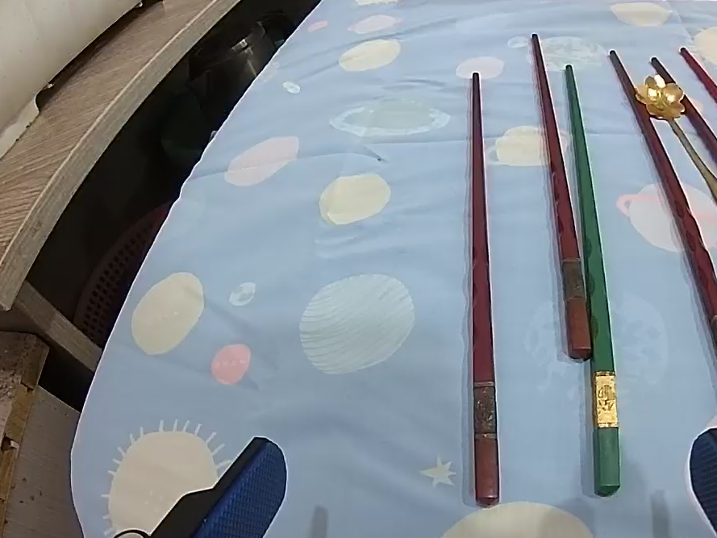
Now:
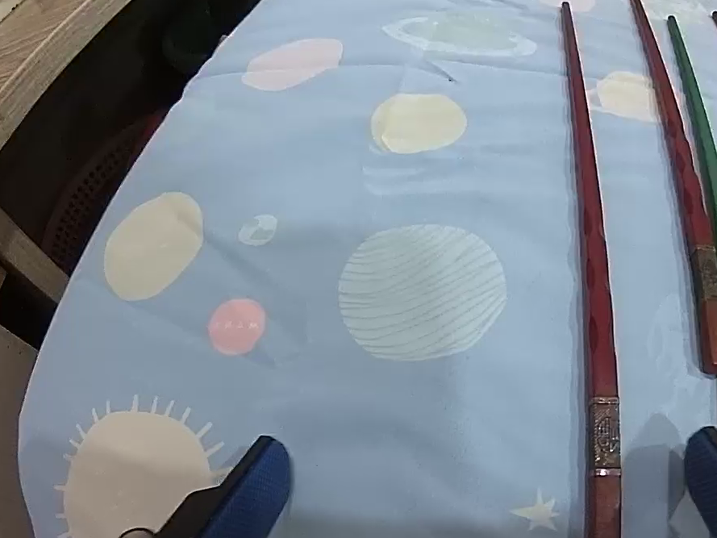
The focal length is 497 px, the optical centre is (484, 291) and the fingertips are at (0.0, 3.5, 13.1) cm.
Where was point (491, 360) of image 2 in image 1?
[403, 366]
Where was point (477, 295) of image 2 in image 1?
[394, 321]
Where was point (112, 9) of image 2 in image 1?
[115, 128]
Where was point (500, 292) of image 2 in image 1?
[410, 316]
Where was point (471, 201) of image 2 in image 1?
[392, 253]
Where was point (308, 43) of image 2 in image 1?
[273, 142]
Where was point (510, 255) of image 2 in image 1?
[419, 289]
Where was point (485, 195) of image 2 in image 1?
[403, 247]
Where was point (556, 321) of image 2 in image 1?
[453, 333]
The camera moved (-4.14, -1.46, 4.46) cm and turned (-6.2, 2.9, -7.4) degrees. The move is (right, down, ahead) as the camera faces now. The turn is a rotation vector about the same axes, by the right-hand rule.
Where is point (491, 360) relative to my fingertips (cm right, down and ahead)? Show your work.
Same point in image 1: (403, 366)
Lens distortion: small
With the camera's turn undone = (403, 366) rotated by (6.2, -2.9, 7.4) degrees = (372, 300)
Shift in x = 372 - 491 = -119 px
Pixels from centre = 372 - 484 = -112 px
Depth = (focal length · move right - pixels from centre · move ahead) / shift = (497 · (-4.14) - (-112) · 4.46) / (-119) = (-2057.58 - (-499.52)) / (-119) = -1558.06 / (-119) = 13.1 cm
Right of the camera = (x - centre x) · depth / focal length = (491 - 484) · 13.1 / 497 = 0.2 cm
Down from the camera = (y - centre y) · depth / focal length = (360 - 291) · 13.1 / 497 = 1.8 cm
Offset = (right, down, depth) - fingertips = (0.2, 1.8, 13.1) - (0.0, 3.5, 13.1) = (0.2, -1.7, 0.0) cm
Between the fingers? maybe
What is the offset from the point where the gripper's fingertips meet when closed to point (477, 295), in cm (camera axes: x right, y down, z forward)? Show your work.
Same point in image 1: (394, 321)
Lens distortion: small
With the camera's turn undone = (394, 321) rotated by (6.2, -2.9, 7.4) degrees = (368, 254)
Shift in x = 368 - 477 = -109 px
Pixels from centre = 368 - 484 = -116 px
Depth = (focal length · move right - pixels from centre · move ahead) / shift = (497 · (-4.14) - (-116) · 4.46) / (-109) = (-2057.58 - (-517.36)) / (-109) = -1540.22 / (-109) = 14.1 cm
Right of the camera = (x - centre x) · depth / focal length = (477 - 484) · 14.1 / 497 = -0.2 cm
Down from the camera = (y - centre y) · depth / focal length = (295 - 291) · 14.1 / 497 = 0.1 cm
Offset = (right, down, depth) - fingertips = (-0.2, 0.1, 14.1) - (0.0, 3.5, 13.1) = (-0.2, -3.4, 1.0) cm
Between the fingers? no
